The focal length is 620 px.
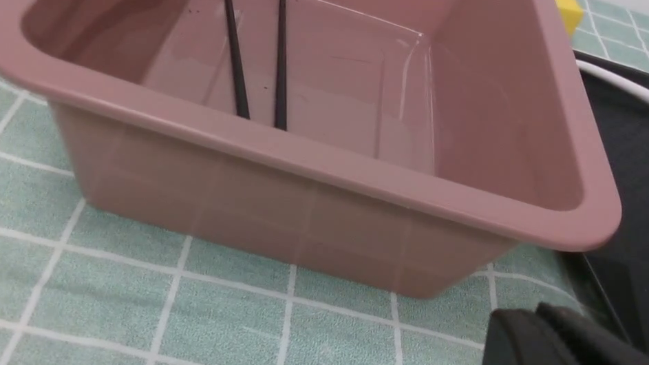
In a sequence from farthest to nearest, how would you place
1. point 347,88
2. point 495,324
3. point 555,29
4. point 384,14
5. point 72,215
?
point 384,14, point 347,88, point 555,29, point 72,215, point 495,324

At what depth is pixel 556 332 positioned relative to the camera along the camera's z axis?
0.106 meters

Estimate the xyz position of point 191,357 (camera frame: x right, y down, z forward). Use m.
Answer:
(-0.050, 0.066, 0.230)

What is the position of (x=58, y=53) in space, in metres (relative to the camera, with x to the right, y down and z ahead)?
(-0.101, -0.049, 0.233)

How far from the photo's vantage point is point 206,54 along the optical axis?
1.214 feet

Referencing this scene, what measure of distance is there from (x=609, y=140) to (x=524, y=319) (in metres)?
0.368

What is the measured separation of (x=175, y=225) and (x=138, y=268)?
23 mm

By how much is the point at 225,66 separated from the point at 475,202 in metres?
0.206

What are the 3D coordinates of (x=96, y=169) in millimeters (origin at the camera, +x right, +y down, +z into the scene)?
(-86, -5, 230)

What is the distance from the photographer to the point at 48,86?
0.184 meters

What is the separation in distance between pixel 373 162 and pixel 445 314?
0.357 feet

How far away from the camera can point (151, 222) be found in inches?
10.24

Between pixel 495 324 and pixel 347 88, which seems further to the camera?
pixel 347 88

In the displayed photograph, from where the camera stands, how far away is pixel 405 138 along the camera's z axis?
0.372m

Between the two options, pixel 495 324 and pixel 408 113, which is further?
pixel 408 113

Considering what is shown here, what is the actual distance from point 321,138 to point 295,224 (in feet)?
0.375

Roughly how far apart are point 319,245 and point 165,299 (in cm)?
6.5

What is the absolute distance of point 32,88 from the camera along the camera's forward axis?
0.185 m

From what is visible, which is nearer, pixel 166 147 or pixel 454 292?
pixel 166 147

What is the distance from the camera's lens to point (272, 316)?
10.02 inches

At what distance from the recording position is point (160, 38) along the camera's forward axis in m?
0.357

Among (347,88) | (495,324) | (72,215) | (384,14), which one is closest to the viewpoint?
(495,324)

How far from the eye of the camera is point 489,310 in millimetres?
295
